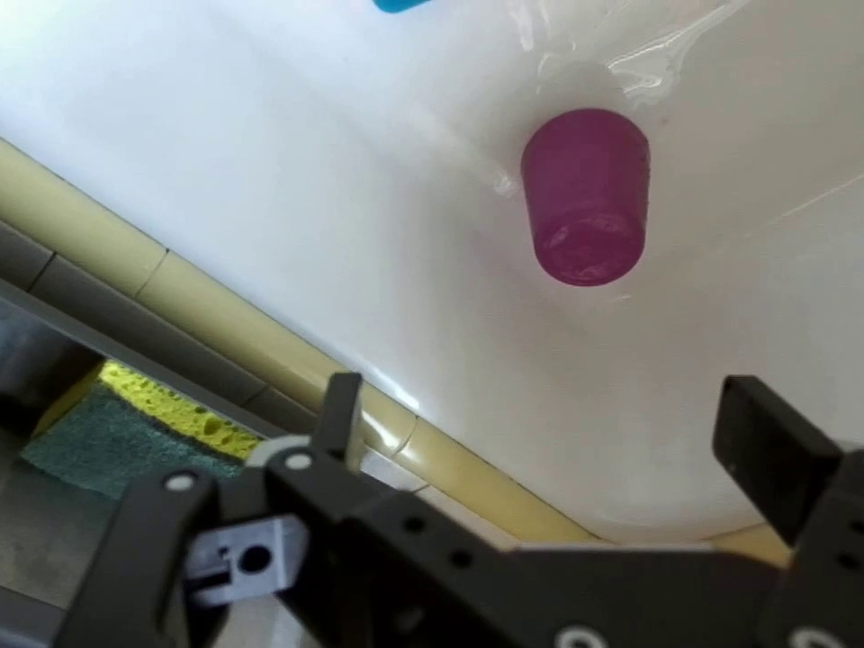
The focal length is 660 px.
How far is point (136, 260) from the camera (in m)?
0.29
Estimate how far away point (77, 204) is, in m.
0.28
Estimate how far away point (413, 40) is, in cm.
36.5
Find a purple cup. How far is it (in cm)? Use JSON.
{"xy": [588, 197], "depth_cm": 33.8}
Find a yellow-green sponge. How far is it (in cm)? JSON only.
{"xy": [137, 433], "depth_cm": 23.8}
